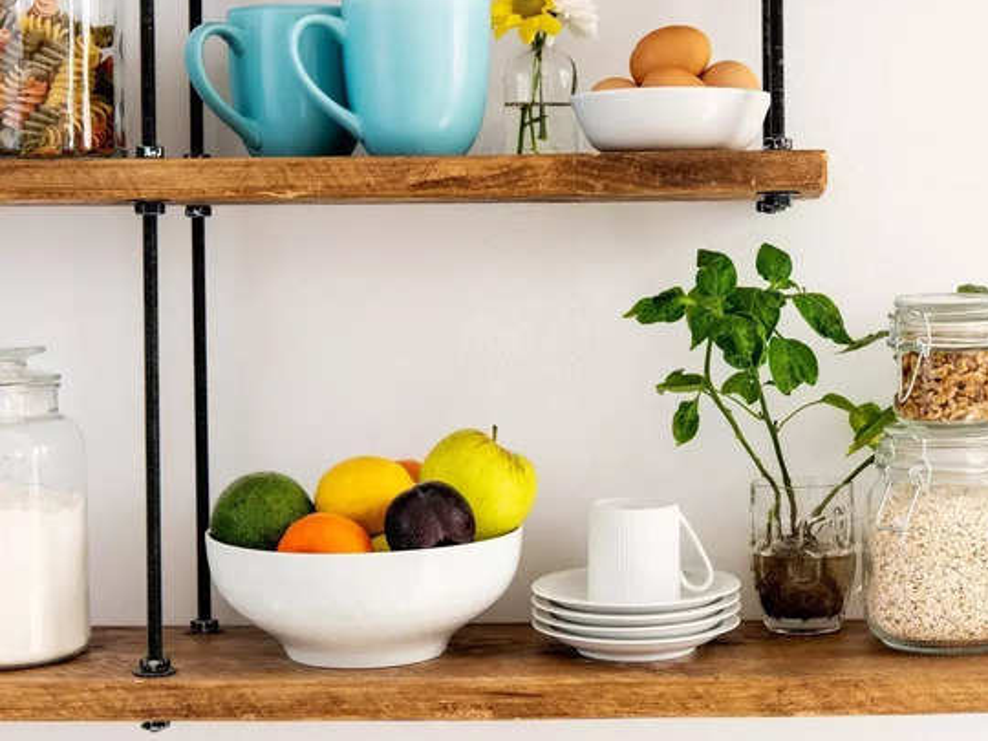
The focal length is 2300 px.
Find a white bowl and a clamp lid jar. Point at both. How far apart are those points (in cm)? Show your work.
White bowl: at (363, 599), depth: about 143.6 cm
Clamp lid jar: at (948, 542), depth: about 147.3 cm
Offset in the image plane: about 37.2 cm
Depth offset = 147.3 - 143.6 = 3.7 cm
Straight-line distance = sqrt(offset in the image plane^2 + depth offset^2) = sqrt(37.2^2 + 3.7^2) = 37.4 cm
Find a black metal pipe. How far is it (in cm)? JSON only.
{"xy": [149, 282], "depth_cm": 147.4}
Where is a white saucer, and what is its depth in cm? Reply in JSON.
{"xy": [579, 593], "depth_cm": 151.9}
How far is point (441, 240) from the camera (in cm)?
162.4
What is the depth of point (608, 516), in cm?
149.1
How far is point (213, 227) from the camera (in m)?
1.622
